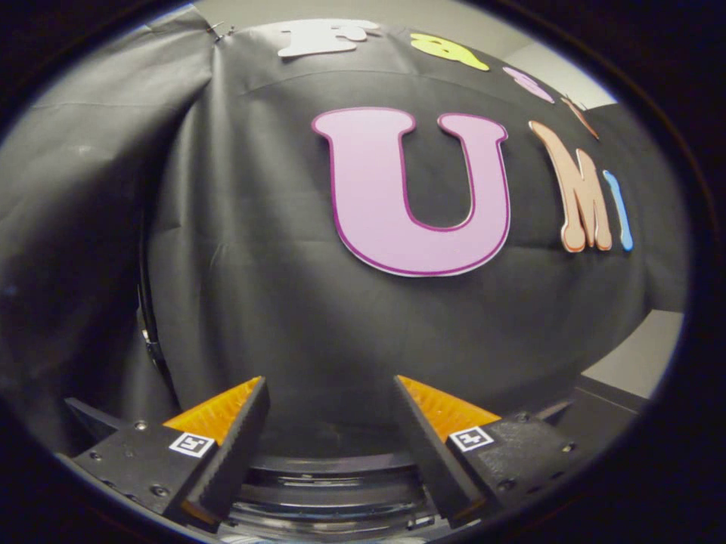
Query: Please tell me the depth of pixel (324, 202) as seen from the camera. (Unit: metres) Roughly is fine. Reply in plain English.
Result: The depth is 0.30 meters.
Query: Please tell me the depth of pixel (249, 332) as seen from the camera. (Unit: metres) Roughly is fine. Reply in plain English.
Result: The depth is 0.29 meters.
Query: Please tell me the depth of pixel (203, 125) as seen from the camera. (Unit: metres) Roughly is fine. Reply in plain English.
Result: The depth is 0.26 meters.
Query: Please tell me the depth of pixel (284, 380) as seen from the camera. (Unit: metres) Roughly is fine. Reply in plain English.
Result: The depth is 0.30 meters.
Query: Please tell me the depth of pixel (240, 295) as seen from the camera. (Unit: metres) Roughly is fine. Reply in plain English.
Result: The depth is 0.29 meters.
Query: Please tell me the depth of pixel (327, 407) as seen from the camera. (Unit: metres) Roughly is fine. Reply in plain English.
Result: The depth is 0.30 meters.
